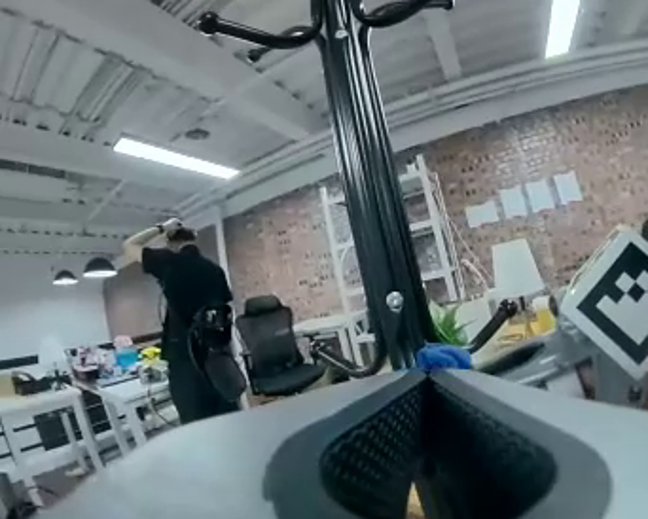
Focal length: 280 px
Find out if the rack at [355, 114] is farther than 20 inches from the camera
No
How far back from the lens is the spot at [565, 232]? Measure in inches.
77.6 inches
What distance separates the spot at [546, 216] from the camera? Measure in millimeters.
2062 millimeters
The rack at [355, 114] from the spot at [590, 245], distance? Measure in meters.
2.842 meters
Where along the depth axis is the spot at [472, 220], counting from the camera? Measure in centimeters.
246.7 centimeters
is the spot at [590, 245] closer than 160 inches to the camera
Yes
